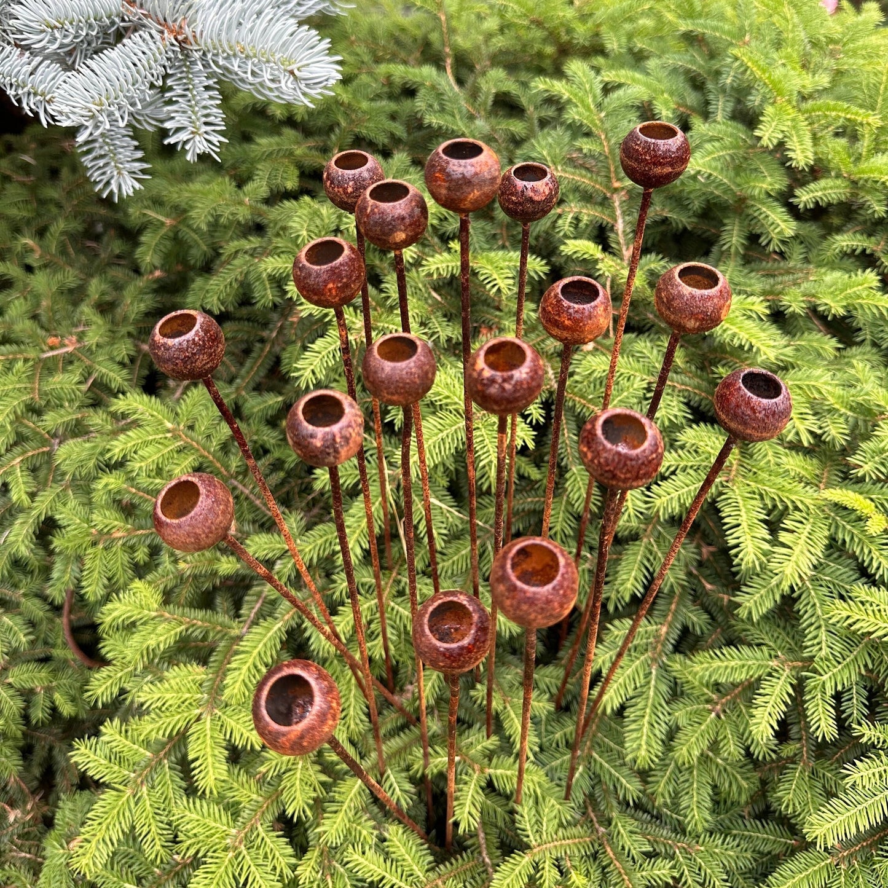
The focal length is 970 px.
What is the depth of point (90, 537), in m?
0.691
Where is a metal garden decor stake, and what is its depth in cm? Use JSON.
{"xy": [404, 390], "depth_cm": 45.7}
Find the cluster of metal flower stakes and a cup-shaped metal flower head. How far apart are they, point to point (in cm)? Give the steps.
Cluster of metal flower stakes: pixel (490, 388), depth ≈ 44.2 cm
Cup-shaped metal flower head: pixel (295, 708), depth ≈ 45.1 cm
Gap across the image ≈ 17.4 cm
Depth gap = 45.1 - 44.2 = 0.9 cm
Distance = √(gap across the image² + depth gap²) = √(17.4² + 0.9²) = 17.4 cm
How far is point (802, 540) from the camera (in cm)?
61.3
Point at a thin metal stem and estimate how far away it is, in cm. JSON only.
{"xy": [411, 584], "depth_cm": 54.7}
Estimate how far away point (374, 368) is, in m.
0.454
